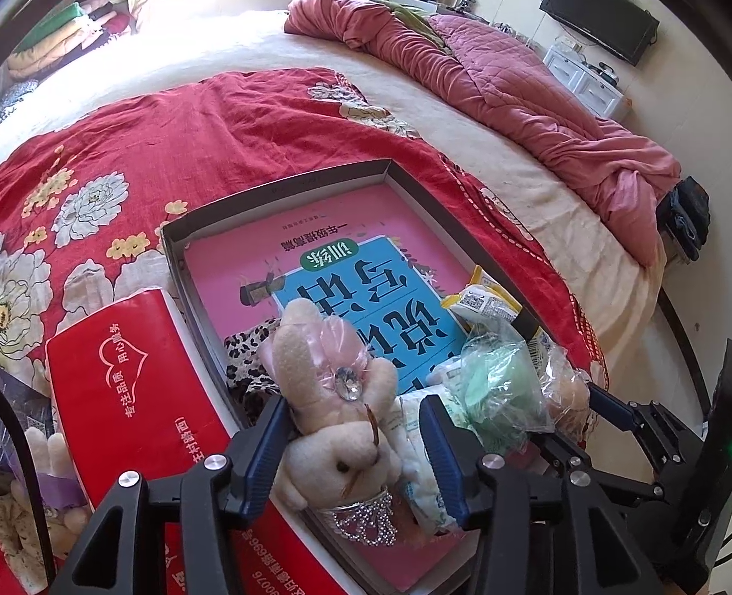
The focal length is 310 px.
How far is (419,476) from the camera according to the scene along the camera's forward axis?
0.12 metres

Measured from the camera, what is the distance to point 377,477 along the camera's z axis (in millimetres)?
105

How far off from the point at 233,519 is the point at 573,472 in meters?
0.10

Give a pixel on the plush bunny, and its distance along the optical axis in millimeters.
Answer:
[339, 423], 113 millimeters

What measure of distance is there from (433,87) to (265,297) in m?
0.64

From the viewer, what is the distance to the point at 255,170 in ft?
0.91

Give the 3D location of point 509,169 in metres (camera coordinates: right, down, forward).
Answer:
(0.232, -0.211, 0.431)

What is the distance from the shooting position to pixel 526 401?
134mm

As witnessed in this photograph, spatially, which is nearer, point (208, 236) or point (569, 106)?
point (208, 236)

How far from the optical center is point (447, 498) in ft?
0.24

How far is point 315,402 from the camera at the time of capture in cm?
11.5

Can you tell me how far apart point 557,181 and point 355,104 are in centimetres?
39.2

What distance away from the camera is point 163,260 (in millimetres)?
207

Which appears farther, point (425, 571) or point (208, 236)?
point (208, 236)

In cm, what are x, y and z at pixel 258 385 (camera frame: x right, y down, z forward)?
(-5.5, 4.5, 14.5)

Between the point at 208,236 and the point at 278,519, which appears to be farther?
the point at 208,236

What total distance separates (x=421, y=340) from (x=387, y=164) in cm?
18.1

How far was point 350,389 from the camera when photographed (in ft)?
0.42
